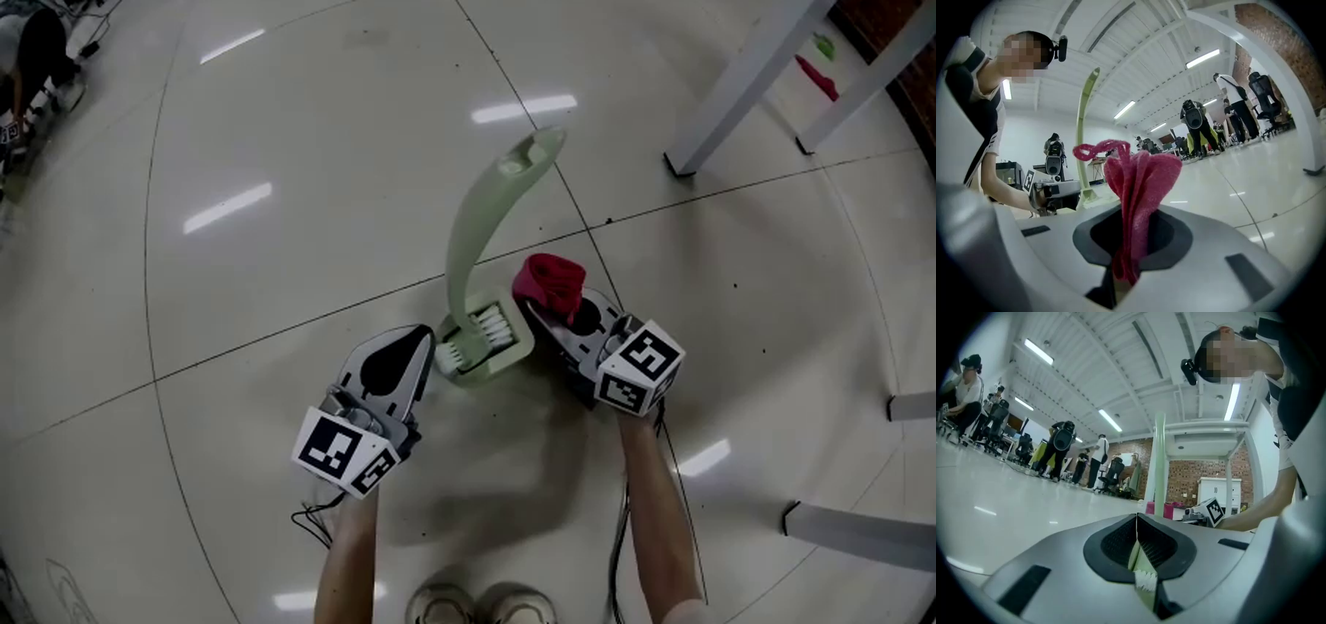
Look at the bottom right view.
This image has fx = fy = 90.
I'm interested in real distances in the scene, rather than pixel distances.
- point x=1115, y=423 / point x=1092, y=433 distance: 2.34 m
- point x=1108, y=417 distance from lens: 2.99 m
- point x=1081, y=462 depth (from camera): 3.28 m
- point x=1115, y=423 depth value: 3.27 m
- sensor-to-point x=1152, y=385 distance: 2.00 m
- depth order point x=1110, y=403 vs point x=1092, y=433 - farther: Point x=1092, y=433
